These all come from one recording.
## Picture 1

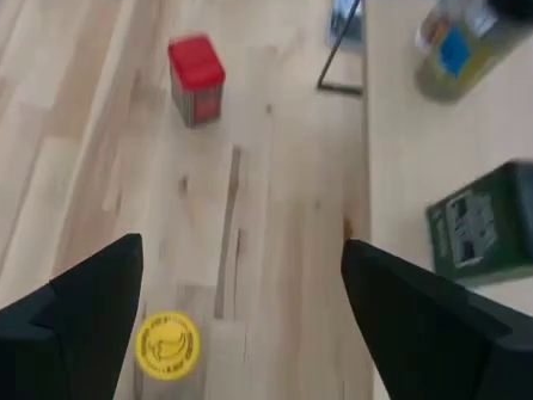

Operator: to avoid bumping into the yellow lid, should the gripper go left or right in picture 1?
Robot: right
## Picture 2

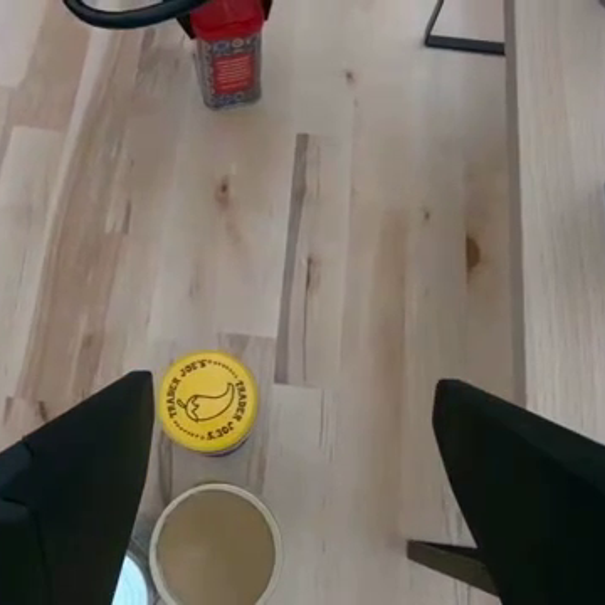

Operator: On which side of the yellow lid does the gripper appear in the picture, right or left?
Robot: right
